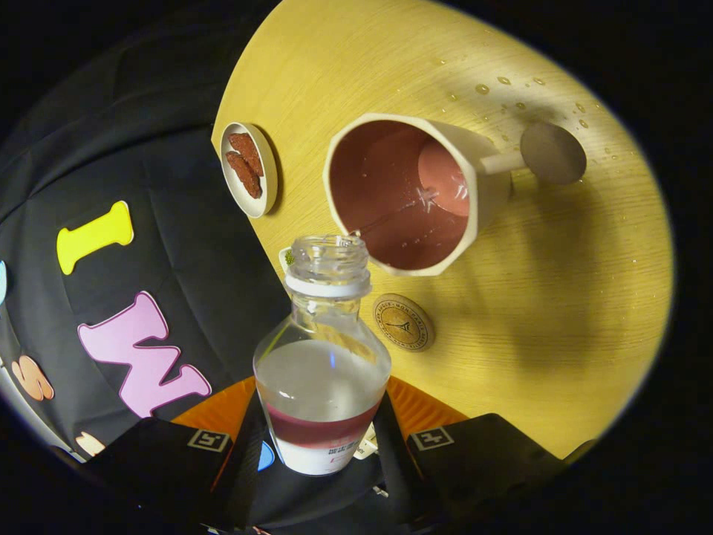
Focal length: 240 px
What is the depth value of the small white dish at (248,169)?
The small white dish at (248,169) sits about 14.2 inches away.
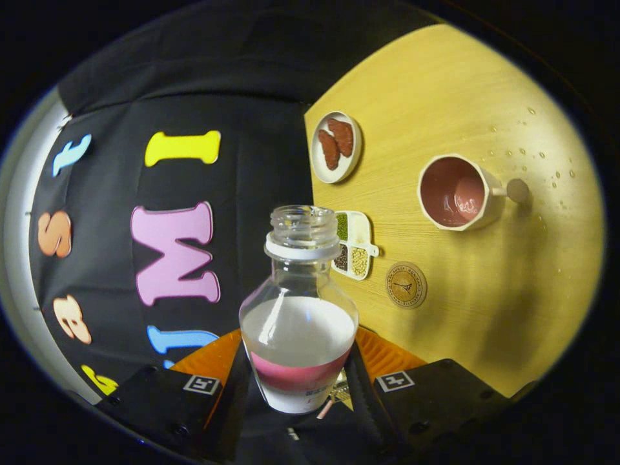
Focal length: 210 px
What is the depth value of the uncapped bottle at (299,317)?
The uncapped bottle at (299,317) sits about 3.5 inches away.
